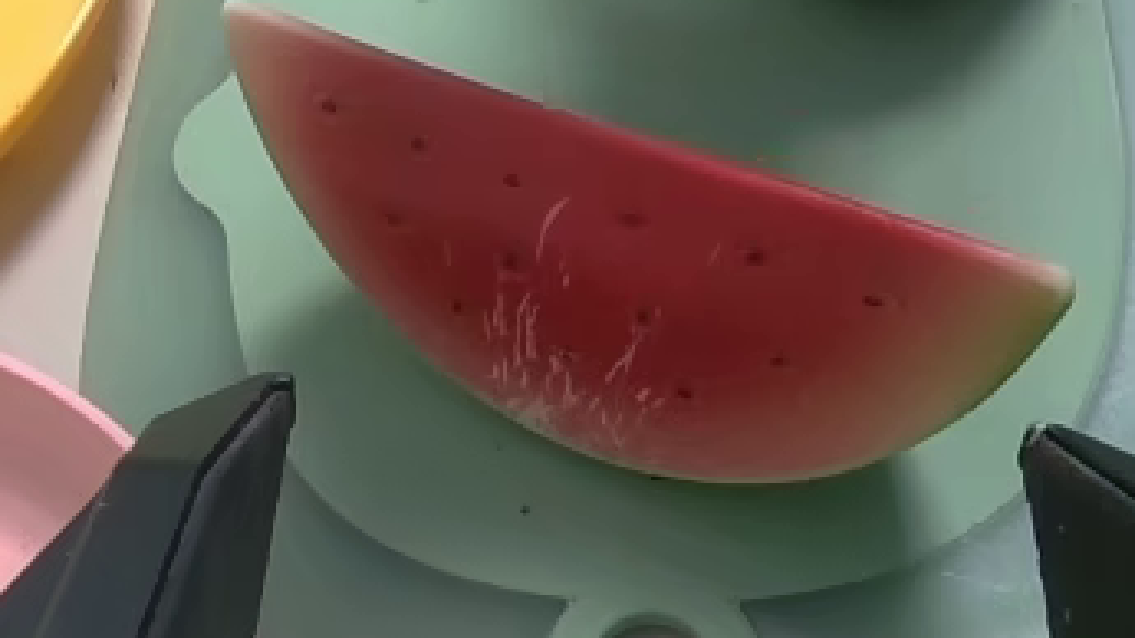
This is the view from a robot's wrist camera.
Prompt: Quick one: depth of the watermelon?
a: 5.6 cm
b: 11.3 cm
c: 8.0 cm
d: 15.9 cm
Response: d

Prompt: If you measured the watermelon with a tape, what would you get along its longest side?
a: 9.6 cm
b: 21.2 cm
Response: a

